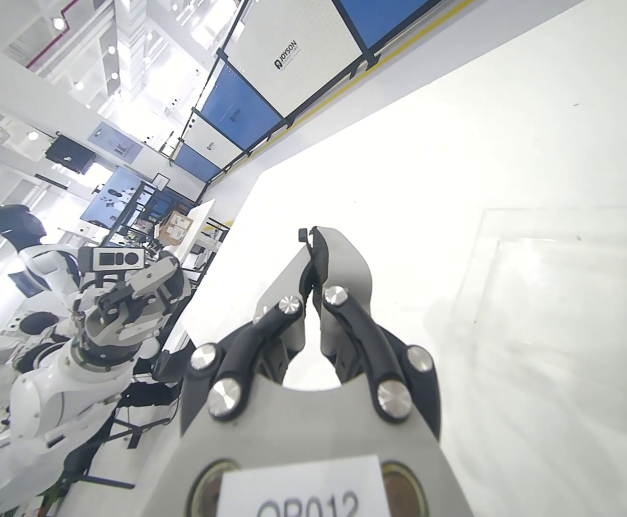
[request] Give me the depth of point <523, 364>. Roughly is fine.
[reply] 15 centimeters
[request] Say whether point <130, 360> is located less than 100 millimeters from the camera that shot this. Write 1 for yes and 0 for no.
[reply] 0
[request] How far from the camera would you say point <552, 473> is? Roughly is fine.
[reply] 12 centimeters
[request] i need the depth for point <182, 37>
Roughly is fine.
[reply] 389 centimeters
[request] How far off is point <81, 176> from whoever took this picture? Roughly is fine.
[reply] 422 centimeters
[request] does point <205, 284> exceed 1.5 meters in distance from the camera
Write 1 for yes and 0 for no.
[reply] 0
